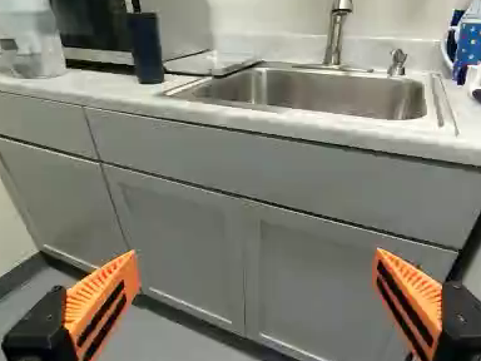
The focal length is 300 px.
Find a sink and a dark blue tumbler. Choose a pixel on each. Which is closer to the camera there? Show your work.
Sink: pixel (342, 95), depth ≈ 94.7 cm
Dark blue tumbler: pixel (144, 48), depth ≈ 76.7 cm
Depths: 76.7 < 94.7
Answer: dark blue tumbler
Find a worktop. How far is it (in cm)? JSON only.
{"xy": [123, 95], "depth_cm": 73.7}
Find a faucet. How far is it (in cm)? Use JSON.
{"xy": [338, 29], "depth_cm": 87.9}
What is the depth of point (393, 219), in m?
0.568
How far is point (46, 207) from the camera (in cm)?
110.1
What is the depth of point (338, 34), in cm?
88.9
